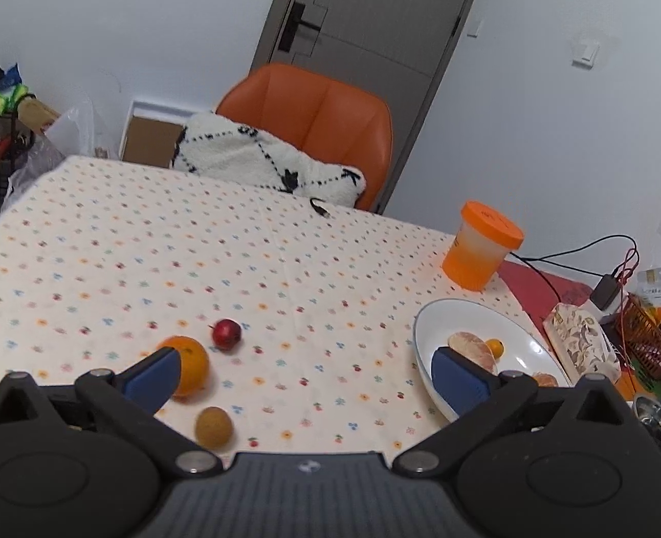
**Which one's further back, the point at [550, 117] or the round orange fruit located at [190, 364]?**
Farther: the point at [550, 117]

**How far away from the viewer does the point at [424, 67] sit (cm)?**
Looks like 162.3 cm.

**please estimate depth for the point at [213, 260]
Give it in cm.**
Roughly 37.6 cm.

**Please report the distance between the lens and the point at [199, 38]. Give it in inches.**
Looks like 52.5 in.

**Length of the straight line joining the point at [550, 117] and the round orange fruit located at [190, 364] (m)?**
1.293 m or so.

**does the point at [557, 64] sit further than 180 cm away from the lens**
No.

